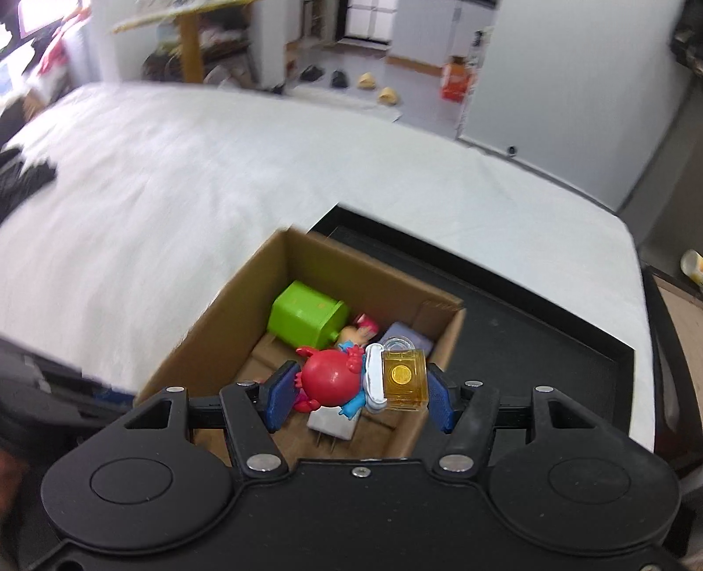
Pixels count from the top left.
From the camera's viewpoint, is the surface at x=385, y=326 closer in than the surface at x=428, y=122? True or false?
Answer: True
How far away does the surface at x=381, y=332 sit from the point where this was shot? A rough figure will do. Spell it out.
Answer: Twenty-eight centimetres
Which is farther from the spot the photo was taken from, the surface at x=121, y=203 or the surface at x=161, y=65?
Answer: The surface at x=161, y=65
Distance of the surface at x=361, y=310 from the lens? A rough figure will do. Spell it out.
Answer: Twenty-eight centimetres
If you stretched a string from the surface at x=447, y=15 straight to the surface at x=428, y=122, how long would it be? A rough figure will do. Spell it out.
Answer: One hundred seventeen centimetres
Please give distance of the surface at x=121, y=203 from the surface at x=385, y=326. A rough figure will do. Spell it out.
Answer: Forty-four centimetres
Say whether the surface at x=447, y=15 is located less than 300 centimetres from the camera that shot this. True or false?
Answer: True
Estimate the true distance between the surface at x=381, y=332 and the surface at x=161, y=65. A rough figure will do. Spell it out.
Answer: One hundred sixty-two centimetres
